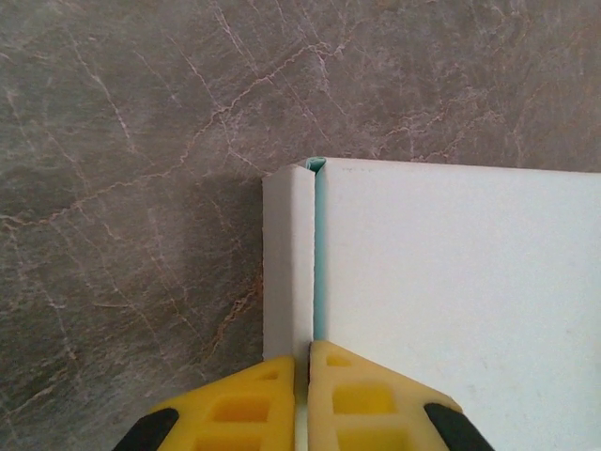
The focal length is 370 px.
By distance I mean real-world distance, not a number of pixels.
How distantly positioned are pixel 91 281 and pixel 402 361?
9.0 centimetres

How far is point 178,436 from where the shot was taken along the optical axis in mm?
56

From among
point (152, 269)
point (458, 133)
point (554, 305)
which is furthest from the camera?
point (458, 133)

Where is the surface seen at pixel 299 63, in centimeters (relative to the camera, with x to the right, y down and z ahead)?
(0.1, -6.0, 13.6)

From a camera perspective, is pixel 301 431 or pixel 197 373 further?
pixel 197 373

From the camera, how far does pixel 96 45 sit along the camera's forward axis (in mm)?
97

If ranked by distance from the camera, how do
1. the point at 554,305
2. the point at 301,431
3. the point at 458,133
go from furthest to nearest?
1. the point at 458,133
2. the point at 554,305
3. the point at 301,431

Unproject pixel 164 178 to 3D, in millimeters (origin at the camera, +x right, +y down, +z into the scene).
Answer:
(-39, -14, 109)

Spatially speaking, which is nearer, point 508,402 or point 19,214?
point 19,214

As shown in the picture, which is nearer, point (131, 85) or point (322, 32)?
point (131, 85)

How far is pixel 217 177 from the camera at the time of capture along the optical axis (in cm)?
11.8

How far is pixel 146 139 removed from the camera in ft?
0.344

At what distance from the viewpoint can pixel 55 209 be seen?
3.64 inches

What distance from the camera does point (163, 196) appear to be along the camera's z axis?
10.9cm

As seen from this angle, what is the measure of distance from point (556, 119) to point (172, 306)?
1.047ft

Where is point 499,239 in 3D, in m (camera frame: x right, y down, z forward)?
(0.066, 0.004, 0.119)

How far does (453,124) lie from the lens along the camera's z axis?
19.9cm

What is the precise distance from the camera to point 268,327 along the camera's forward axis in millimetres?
123

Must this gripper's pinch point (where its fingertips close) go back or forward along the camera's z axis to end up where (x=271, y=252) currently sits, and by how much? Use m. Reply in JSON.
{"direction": "forward", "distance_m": 0.022}

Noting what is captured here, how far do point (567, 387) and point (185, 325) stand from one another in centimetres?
13.7

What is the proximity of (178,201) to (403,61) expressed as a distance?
4.99 inches

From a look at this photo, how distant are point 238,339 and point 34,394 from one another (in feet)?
0.188

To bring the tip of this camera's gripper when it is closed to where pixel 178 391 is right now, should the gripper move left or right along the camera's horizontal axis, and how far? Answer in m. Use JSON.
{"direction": "left", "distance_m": 0.037}

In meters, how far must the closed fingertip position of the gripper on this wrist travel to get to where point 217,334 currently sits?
0.038

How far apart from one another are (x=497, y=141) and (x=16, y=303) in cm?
25.1

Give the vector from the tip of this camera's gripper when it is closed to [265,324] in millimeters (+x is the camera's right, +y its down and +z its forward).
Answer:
(-12, -1, 33)

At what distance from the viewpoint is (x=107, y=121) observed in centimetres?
9.9
